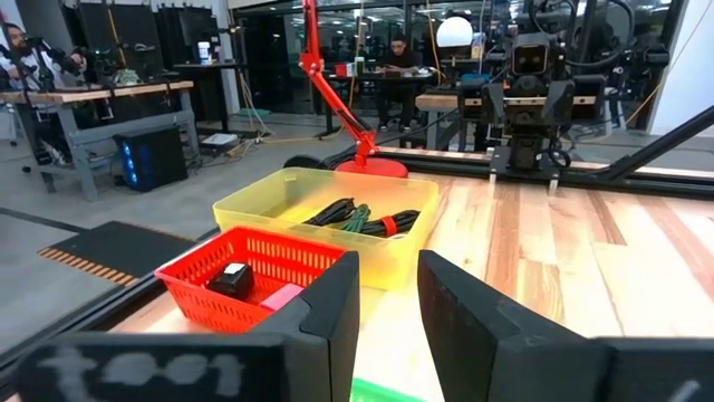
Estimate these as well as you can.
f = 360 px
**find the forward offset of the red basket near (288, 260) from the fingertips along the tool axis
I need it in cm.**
25.1 cm

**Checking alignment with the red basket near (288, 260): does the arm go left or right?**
left

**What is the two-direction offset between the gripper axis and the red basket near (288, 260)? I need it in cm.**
left by 8.8 cm, then down by 13.6 cm

